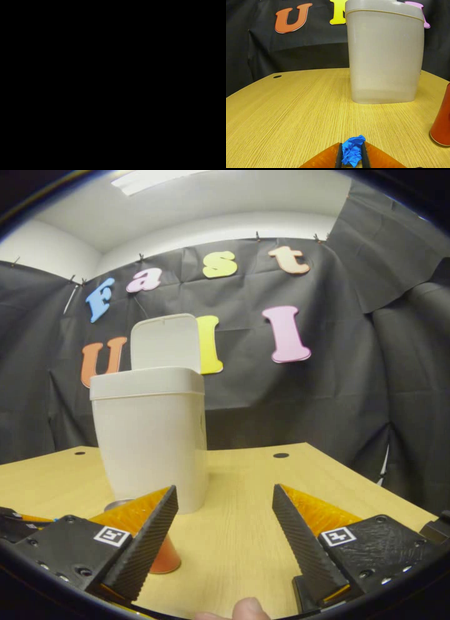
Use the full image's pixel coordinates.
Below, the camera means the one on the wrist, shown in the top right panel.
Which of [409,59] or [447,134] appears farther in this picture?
[409,59]

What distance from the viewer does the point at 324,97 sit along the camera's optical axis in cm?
30.3

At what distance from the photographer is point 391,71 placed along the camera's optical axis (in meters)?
0.22

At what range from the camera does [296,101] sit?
288 mm

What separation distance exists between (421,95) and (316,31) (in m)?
0.69

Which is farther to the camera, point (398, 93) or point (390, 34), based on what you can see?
point (398, 93)

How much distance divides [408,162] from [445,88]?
410mm

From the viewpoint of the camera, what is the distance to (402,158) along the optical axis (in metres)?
0.10

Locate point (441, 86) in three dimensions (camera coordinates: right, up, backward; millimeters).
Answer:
(417, 7, -333)

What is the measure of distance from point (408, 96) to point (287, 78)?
0.52 m

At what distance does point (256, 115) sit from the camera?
0.23 metres

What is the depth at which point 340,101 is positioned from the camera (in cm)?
28.1

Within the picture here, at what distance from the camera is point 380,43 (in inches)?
7.94

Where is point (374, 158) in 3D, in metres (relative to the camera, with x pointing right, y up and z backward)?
(0.035, -0.084, -0.088)

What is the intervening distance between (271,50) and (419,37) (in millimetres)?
864

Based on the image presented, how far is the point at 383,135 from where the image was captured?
0.499ft

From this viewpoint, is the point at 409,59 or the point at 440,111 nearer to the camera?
the point at 440,111
